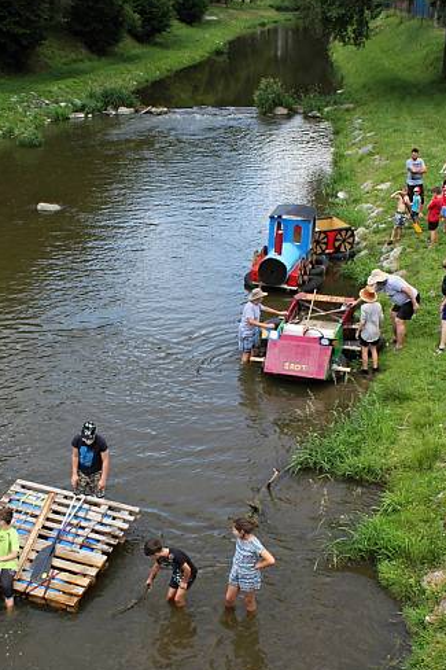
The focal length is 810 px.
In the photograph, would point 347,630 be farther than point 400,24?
No

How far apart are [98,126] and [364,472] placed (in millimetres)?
34994

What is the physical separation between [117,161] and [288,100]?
14501mm

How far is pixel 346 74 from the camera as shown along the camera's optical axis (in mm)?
56807

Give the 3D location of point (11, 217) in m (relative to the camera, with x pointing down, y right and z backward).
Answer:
(-4.06, -7.35, -28.40)

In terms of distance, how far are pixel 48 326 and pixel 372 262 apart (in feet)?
27.9

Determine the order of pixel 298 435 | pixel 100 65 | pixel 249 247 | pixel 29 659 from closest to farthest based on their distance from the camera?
1. pixel 29 659
2. pixel 298 435
3. pixel 249 247
4. pixel 100 65

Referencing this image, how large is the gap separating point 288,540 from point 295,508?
0.83 meters

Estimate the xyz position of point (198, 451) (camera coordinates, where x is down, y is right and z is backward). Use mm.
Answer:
(2015, -429, -14017)

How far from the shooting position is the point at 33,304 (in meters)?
21.0

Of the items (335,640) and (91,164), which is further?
(91,164)

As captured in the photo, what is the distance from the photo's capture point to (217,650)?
977cm

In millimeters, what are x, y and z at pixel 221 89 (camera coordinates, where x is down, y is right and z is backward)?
(-16520, -143, -56808)

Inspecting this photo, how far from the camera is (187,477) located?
1324 cm

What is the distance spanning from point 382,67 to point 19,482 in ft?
156

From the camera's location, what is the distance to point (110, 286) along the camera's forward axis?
72.6 feet

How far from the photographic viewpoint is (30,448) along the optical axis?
14152 mm

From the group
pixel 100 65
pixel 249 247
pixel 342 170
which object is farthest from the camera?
pixel 100 65

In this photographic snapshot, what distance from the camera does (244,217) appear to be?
27.9 m

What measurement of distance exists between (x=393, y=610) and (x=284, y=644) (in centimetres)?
156

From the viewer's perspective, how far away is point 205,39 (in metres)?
79.6

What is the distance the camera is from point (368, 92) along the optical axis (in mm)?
46077

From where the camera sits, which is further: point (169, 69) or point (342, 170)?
point (169, 69)
